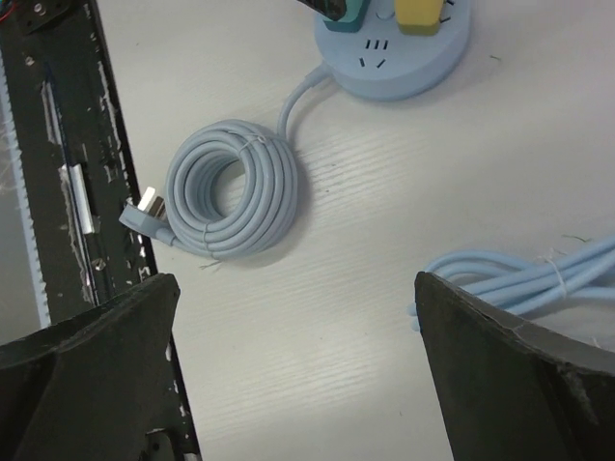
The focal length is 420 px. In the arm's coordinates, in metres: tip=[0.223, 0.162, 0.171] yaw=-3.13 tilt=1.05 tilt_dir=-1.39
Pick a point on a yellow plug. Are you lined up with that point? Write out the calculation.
Yellow plug: at (417, 24)
Where the gripper would land if lowered straight down: (358, 285)
Error right in the picture: about 0.049 m
Error up in the picture: about 0.165 m
Picture right, in the arm's axes = (cos(yaw), sin(yaw)) = (cos(-3.13), sin(-3.13)) = (-1.000, -0.012)
Picture up, in the arm's axes = (-sin(yaw), cos(yaw)) = (0.012, -1.000)
Move = error right * picture right + error up * picture up = 0.049 * (-1.000, -0.012) + 0.165 * (0.012, -1.000) = (-0.047, -0.166) m
New position = tip + move = (0.223, 0.162) + (-0.047, -0.166) = (0.176, -0.004) m
Distance to move = sqrt((-0.047)^2 + (-0.166)^2) = 0.173 m
Lined up (within 0.02 m)? 0.173 >= 0.02, so no
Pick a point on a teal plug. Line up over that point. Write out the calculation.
Teal plug: at (349, 24)
Where the gripper would land if lowered straight down: (358, 285)
Error right in the picture: about 0.003 m
Error up in the picture: about 0.179 m
Picture right, in the arm's axes = (cos(yaw), sin(yaw)) = (cos(-3.13), sin(-3.13)) = (-1.000, -0.012)
Picture up, in the arm's axes = (-sin(yaw), cos(yaw)) = (0.012, -1.000)
Move = error right * picture right + error up * picture up = 0.003 * (-1.000, -0.012) + 0.179 * (0.012, -1.000) = (-0.001, -0.179) m
New position = tip + move = (0.223, 0.162) + (-0.001, -0.179) = (0.222, -0.017) m
Distance to move = sqrt((-0.001)^2 + (-0.179)^2) = 0.179 m
Lined up before moving (within 0.02 m)? 0.179 >= 0.02, so no
